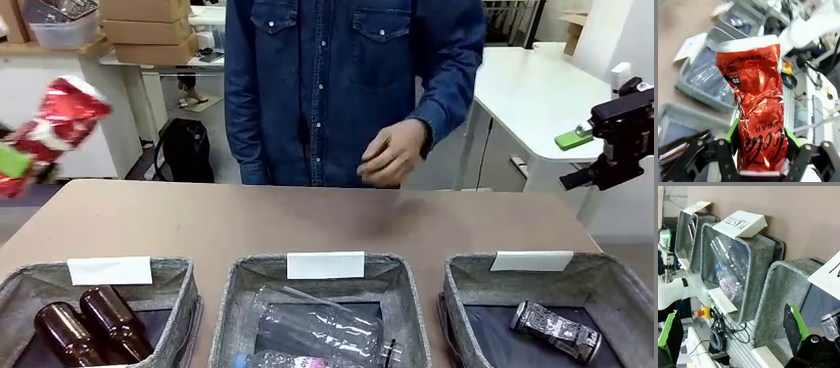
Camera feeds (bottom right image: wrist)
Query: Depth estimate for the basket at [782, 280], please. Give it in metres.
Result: About 0.35 metres.
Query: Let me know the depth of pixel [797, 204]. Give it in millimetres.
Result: About 380 millimetres.
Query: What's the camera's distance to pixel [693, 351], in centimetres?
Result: About 100 centimetres.
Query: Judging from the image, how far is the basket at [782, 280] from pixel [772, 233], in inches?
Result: About 6 inches.
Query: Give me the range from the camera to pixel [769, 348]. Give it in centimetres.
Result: About 39 centimetres.
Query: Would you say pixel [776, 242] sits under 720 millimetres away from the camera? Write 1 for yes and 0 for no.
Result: 1
